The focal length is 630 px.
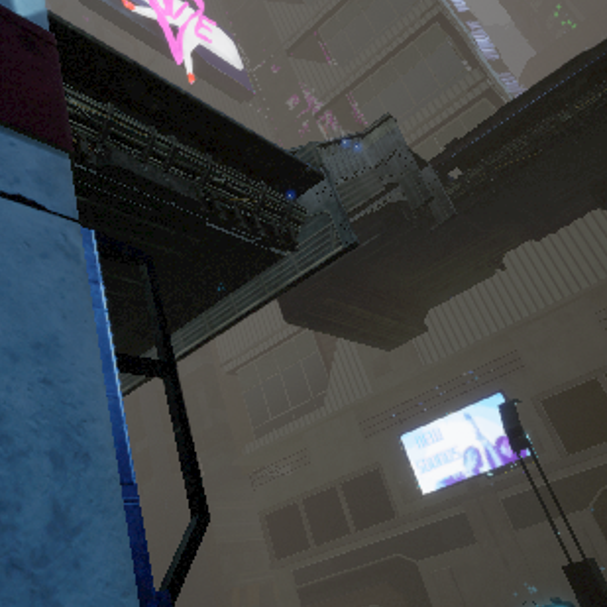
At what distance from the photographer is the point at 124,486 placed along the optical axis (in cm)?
317

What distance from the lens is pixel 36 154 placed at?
3366 millimetres

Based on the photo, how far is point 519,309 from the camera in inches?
1165

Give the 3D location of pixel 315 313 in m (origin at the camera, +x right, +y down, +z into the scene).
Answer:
(0.22, 0.23, 17.89)

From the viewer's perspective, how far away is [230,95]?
41462 millimetres

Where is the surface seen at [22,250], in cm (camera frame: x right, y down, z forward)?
(-140, -26, 295)

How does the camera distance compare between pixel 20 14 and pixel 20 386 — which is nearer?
pixel 20 386

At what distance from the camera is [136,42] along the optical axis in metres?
57.5

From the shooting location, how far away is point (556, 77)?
15201 mm

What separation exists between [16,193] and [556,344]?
92.0ft

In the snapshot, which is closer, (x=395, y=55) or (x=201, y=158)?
(x=201, y=158)

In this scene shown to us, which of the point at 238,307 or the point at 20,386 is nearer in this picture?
the point at 20,386

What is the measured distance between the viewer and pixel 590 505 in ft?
87.5

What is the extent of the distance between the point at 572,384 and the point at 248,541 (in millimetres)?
25279

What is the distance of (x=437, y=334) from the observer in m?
31.6

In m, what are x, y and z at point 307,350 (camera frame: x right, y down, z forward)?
(0.00, 2.60, 36.45)

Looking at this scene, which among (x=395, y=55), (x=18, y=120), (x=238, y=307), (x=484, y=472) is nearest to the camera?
(x=18, y=120)

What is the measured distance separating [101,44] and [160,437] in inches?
1506

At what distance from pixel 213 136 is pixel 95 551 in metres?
6.27

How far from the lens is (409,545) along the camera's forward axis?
100 feet

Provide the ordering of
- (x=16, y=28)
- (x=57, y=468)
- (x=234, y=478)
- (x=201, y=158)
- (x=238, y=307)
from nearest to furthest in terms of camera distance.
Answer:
(x=57, y=468), (x=16, y=28), (x=201, y=158), (x=238, y=307), (x=234, y=478)

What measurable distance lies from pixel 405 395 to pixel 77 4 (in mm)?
53850

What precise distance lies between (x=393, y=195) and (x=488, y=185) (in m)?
2.24
